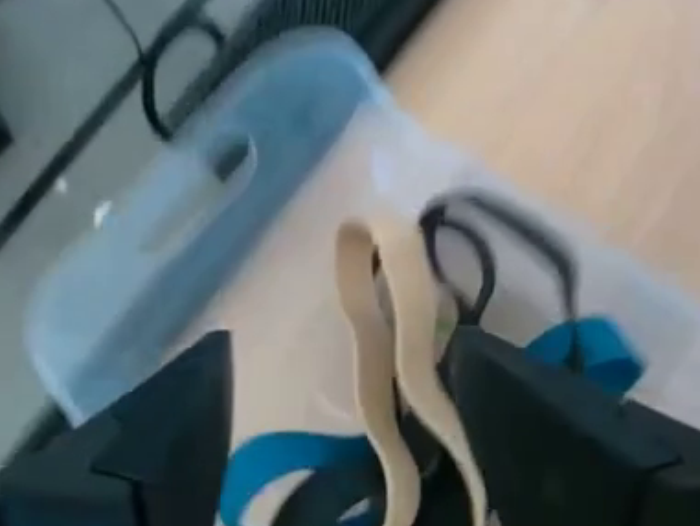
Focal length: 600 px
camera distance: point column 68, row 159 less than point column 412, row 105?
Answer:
no
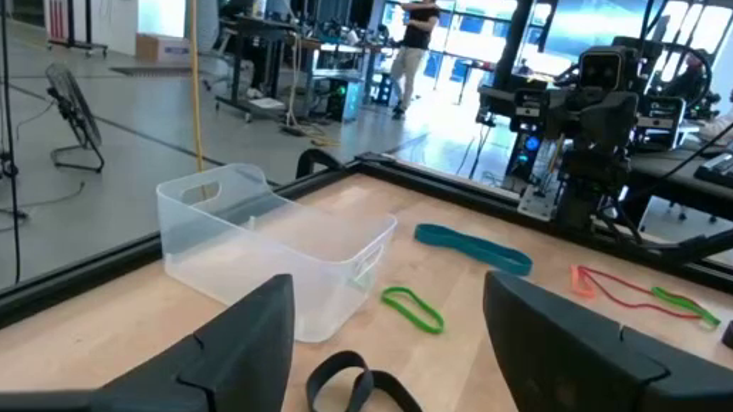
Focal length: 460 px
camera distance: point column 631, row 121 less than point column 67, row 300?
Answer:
no
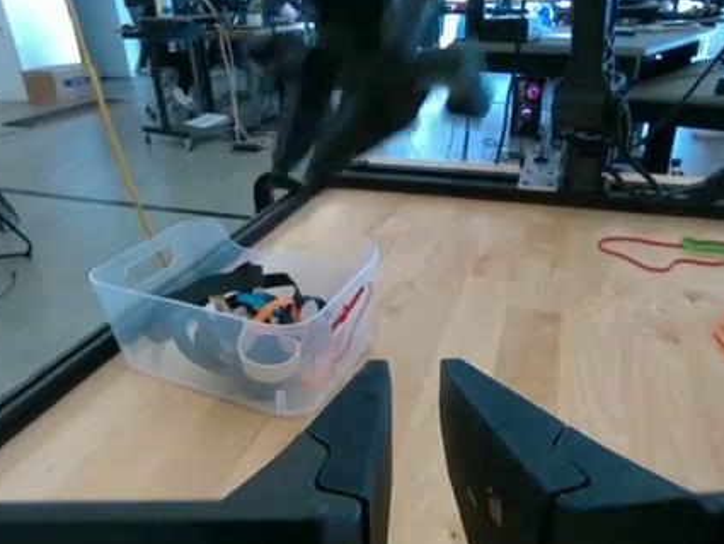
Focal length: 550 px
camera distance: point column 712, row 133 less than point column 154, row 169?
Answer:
yes
